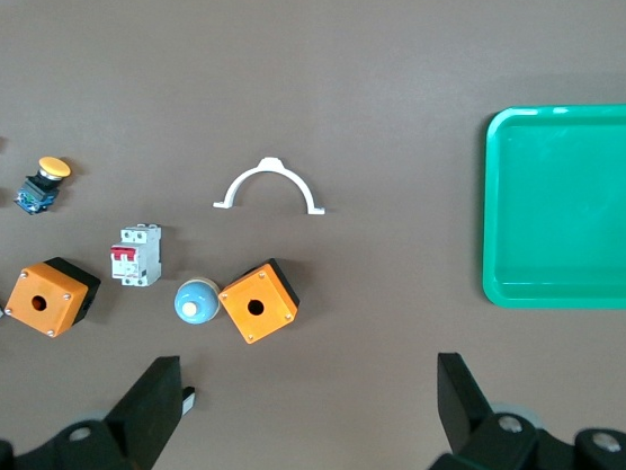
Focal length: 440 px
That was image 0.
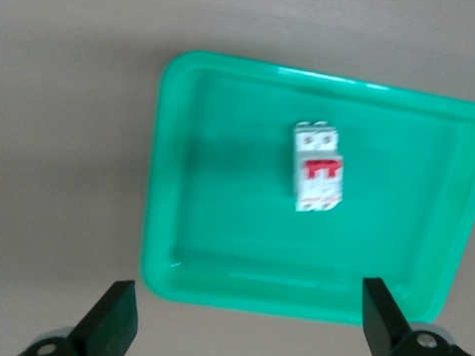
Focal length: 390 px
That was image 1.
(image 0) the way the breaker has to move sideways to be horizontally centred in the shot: right.
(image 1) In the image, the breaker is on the right.
